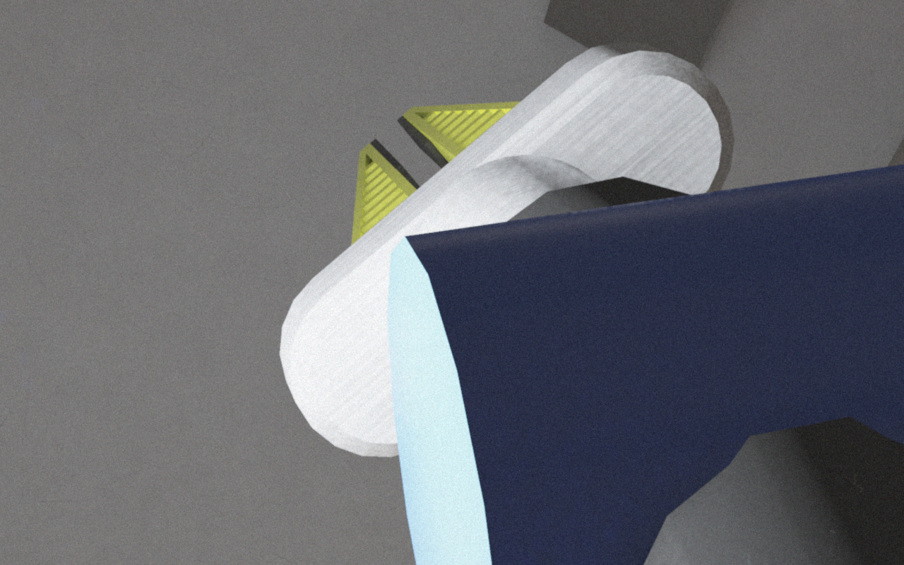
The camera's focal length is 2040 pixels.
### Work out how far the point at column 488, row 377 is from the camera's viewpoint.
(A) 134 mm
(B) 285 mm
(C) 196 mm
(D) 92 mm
(B) 285 mm

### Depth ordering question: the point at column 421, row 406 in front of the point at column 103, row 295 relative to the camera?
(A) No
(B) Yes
(B) Yes

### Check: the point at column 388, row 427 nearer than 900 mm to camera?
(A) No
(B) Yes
(B) Yes

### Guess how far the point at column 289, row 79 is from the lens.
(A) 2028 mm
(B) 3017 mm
(A) 2028 mm

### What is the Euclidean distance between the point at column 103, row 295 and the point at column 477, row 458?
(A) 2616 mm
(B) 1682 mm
(B) 1682 mm

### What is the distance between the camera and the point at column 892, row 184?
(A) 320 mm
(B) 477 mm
(A) 320 mm

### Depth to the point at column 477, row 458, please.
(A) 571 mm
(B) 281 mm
(B) 281 mm

